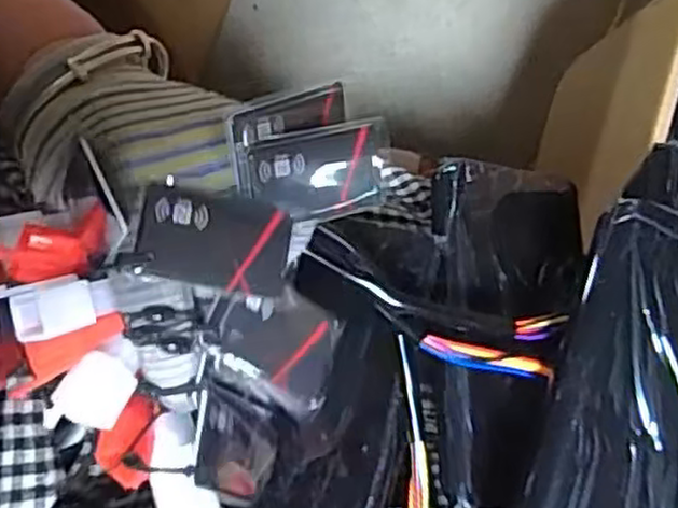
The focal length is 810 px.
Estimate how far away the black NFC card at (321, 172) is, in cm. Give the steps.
Edges: (243, 187), (384, 162)
True size: about 5.0 cm
Size in pixels = sqrt((384 - 243)^2 + (187 - 162)^2) = 143 px
Distance = focal length * true size / size in pixels = 810 * 5.0 / 143 = 28.3 cm
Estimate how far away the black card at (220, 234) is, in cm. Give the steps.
Edges: (138, 220), (289, 255)
True size: about 5.0 cm
Size in pixels = sqrt((289 - 138)^2 + (255 - 220)^2) = 155 px
Distance = focal length * true size / size in pixels = 810 * 5.0 / 155 = 26.1 cm
